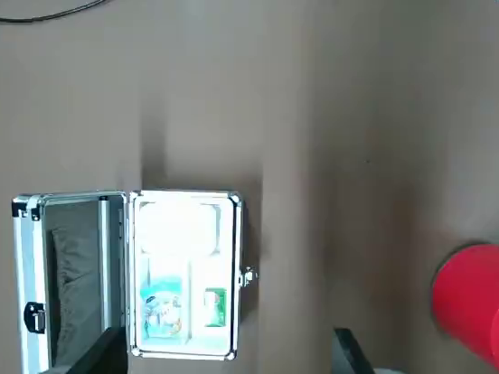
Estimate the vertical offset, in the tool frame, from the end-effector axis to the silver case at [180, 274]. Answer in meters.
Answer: down 0.081 meters
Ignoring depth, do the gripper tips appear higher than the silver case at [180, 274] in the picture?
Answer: no
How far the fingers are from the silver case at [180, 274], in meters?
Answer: 0.399 meters
